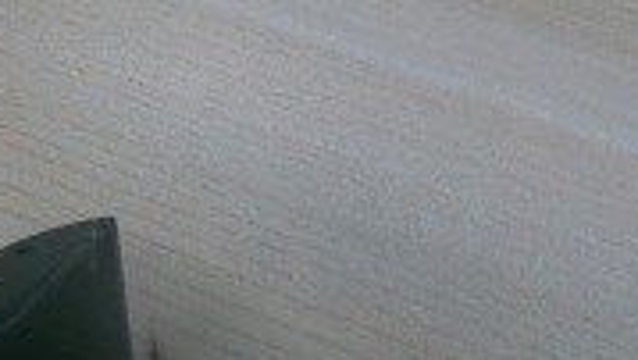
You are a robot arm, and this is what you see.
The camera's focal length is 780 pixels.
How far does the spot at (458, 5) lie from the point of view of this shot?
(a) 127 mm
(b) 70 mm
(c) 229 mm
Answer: (a) 127 mm
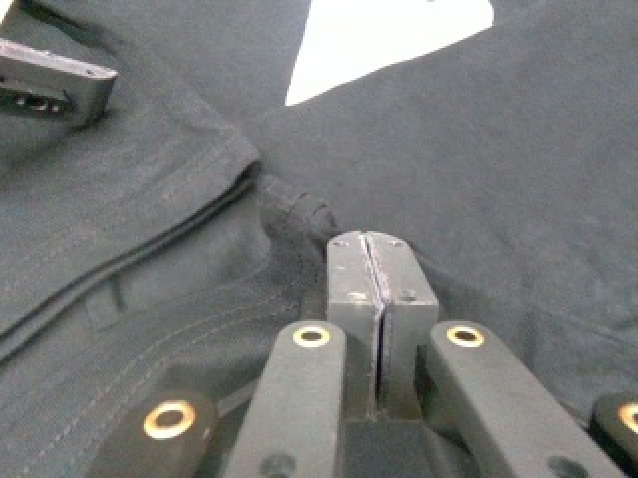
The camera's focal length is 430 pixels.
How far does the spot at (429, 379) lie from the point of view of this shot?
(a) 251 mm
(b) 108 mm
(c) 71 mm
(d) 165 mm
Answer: (c) 71 mm
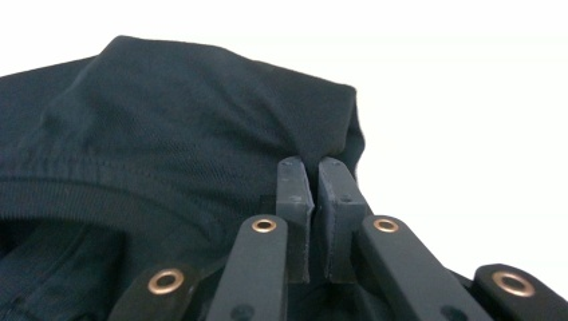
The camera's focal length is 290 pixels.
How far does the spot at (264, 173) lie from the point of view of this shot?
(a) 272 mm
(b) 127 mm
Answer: (b) 127 mm
